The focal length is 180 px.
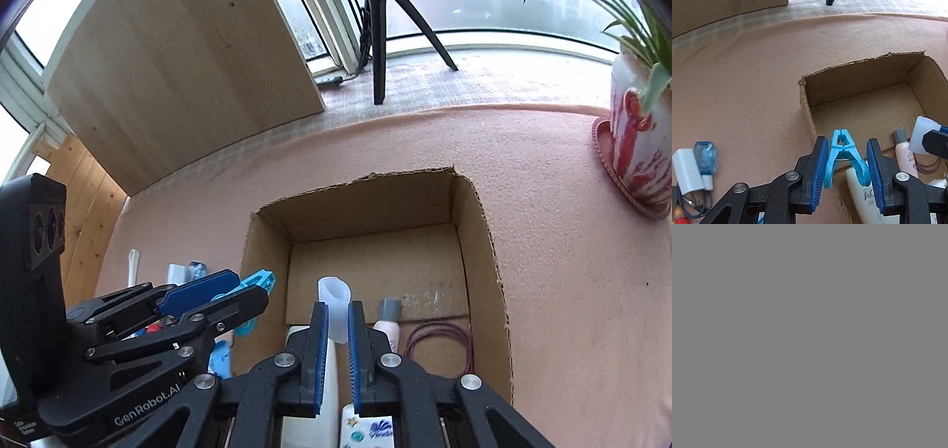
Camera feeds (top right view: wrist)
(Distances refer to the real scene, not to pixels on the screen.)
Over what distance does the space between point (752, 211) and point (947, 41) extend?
0.475 meters

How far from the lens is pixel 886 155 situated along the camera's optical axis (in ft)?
0.685

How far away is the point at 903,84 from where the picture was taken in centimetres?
24.3

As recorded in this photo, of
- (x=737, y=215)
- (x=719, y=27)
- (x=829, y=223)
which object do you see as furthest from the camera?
(x=719, y=27)

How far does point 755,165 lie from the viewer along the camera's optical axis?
201mm

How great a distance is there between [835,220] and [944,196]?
156mm

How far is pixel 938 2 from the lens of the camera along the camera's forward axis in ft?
1.258

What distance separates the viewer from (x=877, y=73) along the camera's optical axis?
204 mm

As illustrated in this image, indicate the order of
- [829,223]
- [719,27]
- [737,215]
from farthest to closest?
[719,27] > [829,223] > [737,215]

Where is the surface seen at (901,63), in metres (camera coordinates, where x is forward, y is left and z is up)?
(0.201, -0.116, 0.062)

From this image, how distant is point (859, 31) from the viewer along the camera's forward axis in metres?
0.285

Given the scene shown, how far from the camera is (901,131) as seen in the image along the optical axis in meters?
0.201

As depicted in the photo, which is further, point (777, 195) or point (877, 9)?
point (877, 9)

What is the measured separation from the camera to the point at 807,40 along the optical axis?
27.0 cm

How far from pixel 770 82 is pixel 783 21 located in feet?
0.413

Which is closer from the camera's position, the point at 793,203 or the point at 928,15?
the point at 793,203

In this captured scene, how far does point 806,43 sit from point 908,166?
232 millimetres

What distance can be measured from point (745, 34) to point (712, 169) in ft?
0.704

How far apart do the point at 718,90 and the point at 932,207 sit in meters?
0.265

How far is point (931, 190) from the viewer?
0.205 feet

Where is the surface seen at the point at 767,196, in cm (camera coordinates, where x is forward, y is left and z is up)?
(7.5, 2.2, -3.9)

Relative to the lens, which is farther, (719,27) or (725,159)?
(719,27)

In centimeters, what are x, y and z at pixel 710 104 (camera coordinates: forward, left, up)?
(22.4, 14.4, 0.7)
